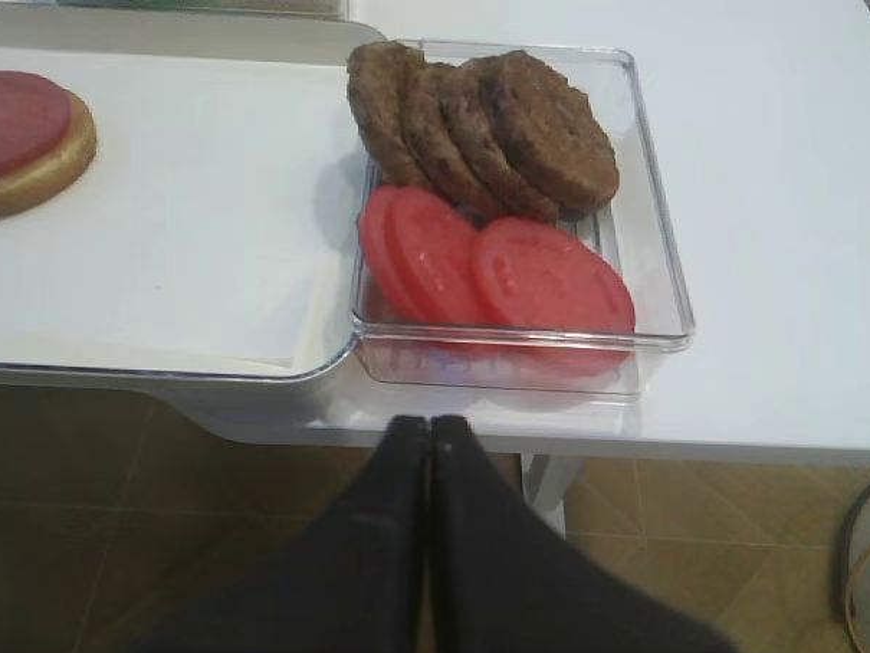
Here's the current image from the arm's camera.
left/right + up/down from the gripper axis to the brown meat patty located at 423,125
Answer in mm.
Move 2 millimetres to the left and 34 millimetres up.

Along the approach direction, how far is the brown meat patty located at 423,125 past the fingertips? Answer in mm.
223 millimetres in the pointing direction.

